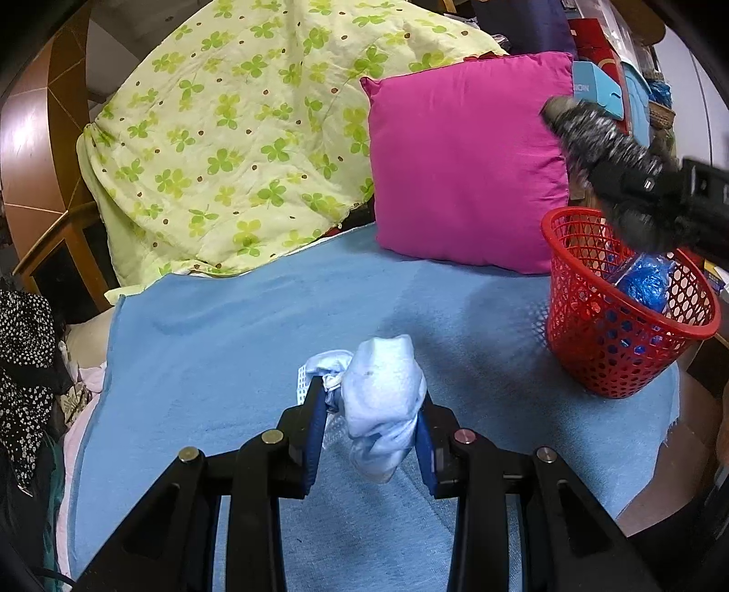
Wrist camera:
Input: Is the blue blanket at column 237, row 328 more remote from the camera than the magenta pillow at column 464, row 163? Yes or no?
Output: yes
Input: Of the spot at pixel column 191, row 167 and the spot at pixel column 356, row 503, which sits deeper in the scene?
Output: spot at pixel column 191, row 167
Input: Is the green clover-print quilt at column 237, row 136 less than 300mm away from where the picture was taken? Yes or no?
Output: no
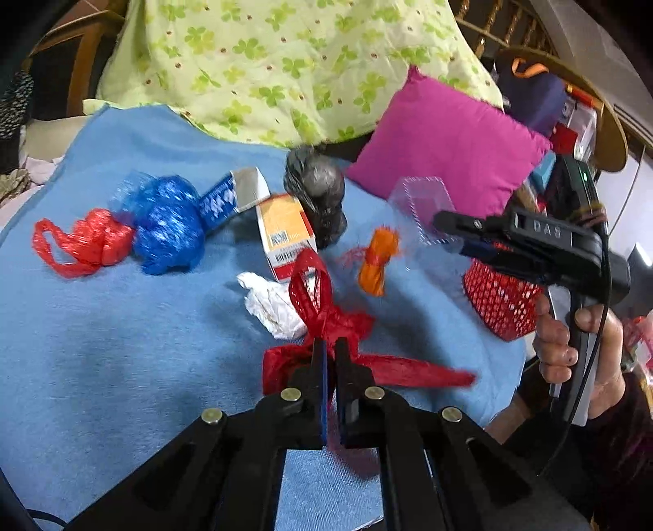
Input: Is the spot at pixel column 452, row 277 more remote from the camera than the orange scrap at column 378, row 259? Yes or no?
Output: yes
Input: Of the carton at column 286, row 237 and the red basket at column 502, row 304, which sits deeper in the scene?
Output: red basket
Input: Is the blue bag at column 169, row 229 less than 290mm away from where the picture was taken? Yes or no?
Output: yes
